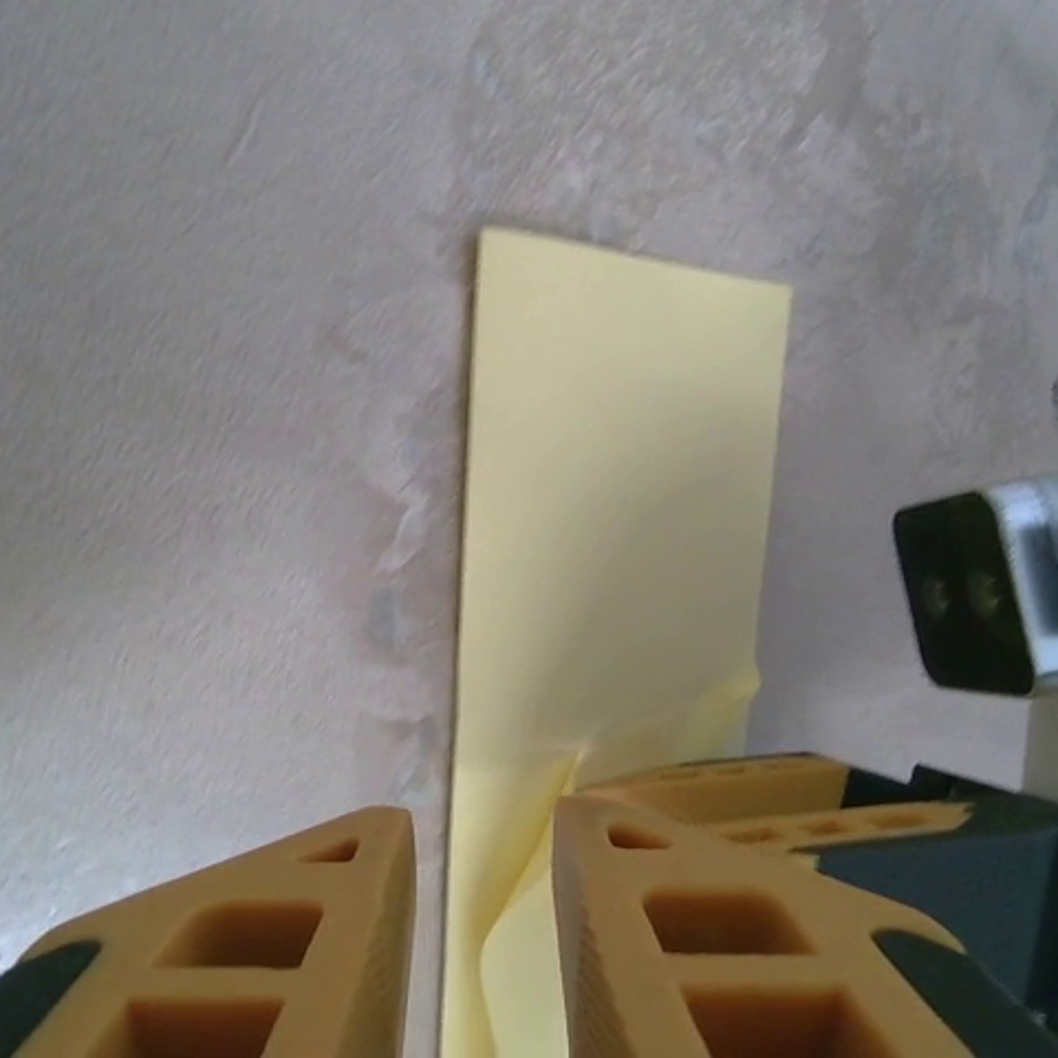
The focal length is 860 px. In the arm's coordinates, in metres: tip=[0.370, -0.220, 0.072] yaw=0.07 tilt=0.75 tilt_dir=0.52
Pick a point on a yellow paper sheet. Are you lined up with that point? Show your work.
Yellow paper sheet: at (627, 373)
Going straight down, the gripper lands at: (253, 700)
Gap right in the picture ≈ 0.082 m
Gap up in the picture ≈ 0.052 m
Picture right, in the arm's axes = (cos(yaw), sin(yaw)) = (cos(0.07), sin(0.07)) = (0.998, 0.070)
Picture up, in the arm's axes = (-sin(yaw), cos(yaw)) = (-0.070, 0.998)
Move = gap right * picture right + gap up * picture up = 0.082 * (0.998, 0.070) + 0.052 * (-0.070, 0.998) = (0.078, 0.058) m
New position = tip + move = (0.370, -0.220) + (0.078, 0.058) = (0.448, -0.162) m
Distance to move = sqrt(0.078^2 + 0.058^2) = 0.097 m
Lined up (within 0.02 m)? 0.097 >= 0.02, so no
